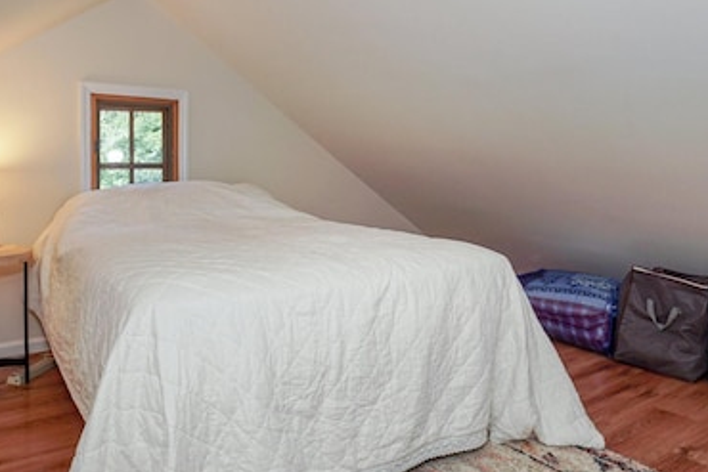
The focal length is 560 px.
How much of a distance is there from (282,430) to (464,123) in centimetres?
191

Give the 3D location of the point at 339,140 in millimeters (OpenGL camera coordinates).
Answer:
(-109, 696, -3954)

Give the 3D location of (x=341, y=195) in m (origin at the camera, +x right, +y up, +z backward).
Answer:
(-0.11, 0.33, -4.44)

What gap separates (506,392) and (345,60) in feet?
5.87

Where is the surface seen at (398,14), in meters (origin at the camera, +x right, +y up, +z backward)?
(0.19, 0.95, -2.32)

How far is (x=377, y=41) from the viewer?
8.46 ft

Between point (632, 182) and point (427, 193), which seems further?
point (427, 193)

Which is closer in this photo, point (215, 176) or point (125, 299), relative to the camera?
point (125, 299)

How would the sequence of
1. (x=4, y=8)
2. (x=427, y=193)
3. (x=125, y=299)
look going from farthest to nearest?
(x=427, y=193)
(x=4, y=8)
(x=125, y=299)

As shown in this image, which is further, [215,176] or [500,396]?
[215,176]

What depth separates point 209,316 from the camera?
1.48 m

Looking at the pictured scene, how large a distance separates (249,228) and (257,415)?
134 cm

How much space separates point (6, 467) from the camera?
198cm

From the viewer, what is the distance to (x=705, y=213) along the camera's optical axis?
2.77 meters

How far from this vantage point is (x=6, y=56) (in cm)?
281

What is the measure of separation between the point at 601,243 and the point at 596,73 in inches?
65.9

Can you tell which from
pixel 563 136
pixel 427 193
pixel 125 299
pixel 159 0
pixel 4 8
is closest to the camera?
pixel 125 299

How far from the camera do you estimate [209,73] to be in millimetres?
3587

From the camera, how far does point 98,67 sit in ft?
10.3

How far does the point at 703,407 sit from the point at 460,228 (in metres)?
2.07

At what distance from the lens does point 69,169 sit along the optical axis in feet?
10.2

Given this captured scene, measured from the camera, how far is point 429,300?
75.0 inches

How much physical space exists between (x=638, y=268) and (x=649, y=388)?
735 millimetres
